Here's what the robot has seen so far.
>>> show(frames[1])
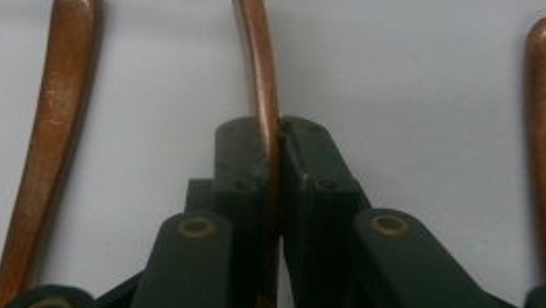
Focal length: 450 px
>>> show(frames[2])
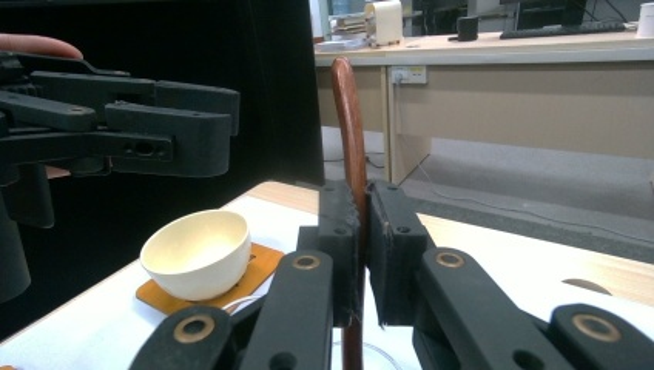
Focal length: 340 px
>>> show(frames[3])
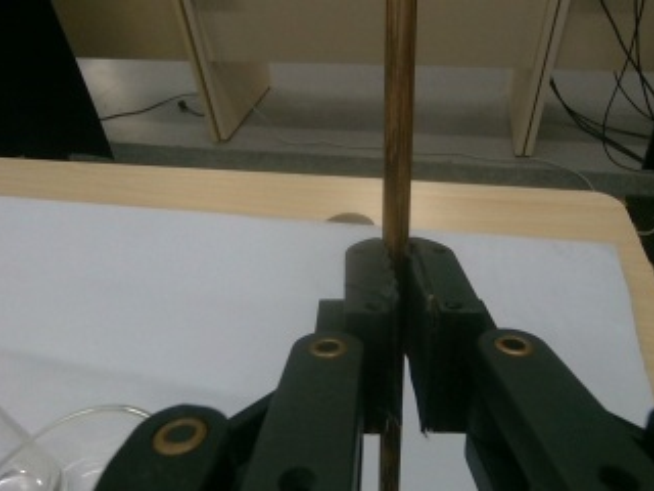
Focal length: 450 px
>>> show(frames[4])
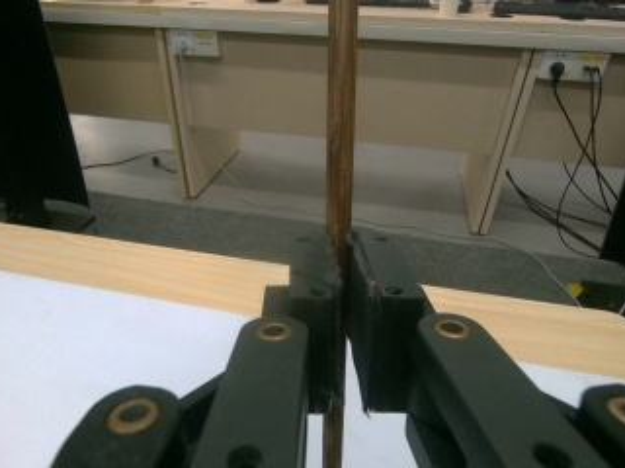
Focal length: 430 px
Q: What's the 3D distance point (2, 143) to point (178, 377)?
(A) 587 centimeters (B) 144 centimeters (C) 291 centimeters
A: (B) 144 centimeters
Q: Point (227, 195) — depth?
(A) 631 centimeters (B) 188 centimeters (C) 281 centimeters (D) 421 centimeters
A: (B) 188 centimeters
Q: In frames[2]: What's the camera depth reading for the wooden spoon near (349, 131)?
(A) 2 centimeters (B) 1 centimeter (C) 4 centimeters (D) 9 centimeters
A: (D) 9 centimeters
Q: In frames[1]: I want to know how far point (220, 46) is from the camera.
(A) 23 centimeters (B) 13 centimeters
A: (B) 13 centimeters
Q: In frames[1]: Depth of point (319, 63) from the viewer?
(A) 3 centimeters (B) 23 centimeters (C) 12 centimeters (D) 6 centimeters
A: (C) 12 centimeters
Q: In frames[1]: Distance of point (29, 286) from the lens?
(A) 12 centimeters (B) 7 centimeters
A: (A) 12 centimeters
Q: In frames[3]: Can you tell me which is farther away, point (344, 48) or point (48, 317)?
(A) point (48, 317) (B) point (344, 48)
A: (B) point (344, 48)
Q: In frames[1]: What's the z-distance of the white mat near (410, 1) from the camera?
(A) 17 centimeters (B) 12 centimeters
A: (B) 12 centimeters
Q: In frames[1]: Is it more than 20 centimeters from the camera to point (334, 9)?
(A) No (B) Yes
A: (A) No
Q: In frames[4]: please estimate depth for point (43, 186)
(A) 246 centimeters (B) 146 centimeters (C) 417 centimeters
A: (B) 146 centimeters
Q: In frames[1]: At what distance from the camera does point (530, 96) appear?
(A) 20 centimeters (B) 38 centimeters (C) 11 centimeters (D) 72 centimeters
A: (C) 11 centimeters
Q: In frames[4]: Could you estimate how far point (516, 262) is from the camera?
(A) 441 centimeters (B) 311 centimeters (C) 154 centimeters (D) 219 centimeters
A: (C) 154 centimeters
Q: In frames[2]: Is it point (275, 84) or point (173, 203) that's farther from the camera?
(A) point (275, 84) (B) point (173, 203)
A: (A) point (275, 84)
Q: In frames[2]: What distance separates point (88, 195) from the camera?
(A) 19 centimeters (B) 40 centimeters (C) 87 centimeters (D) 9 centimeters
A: (C) 87 centimeters
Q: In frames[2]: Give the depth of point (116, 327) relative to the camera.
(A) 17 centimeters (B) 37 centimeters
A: (B) 37 centimeters
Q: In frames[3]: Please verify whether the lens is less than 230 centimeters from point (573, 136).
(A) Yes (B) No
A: (A) Yes
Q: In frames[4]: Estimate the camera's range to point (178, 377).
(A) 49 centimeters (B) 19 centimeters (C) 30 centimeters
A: (C) 30 centimeters
